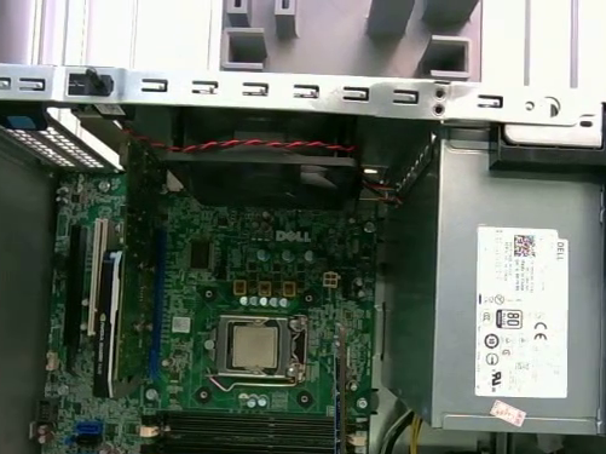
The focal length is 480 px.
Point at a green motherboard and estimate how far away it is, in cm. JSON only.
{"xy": [234, 302], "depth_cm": 35.9}
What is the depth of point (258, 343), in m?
0.35
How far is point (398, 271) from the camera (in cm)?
31.9
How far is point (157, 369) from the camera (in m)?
0.35
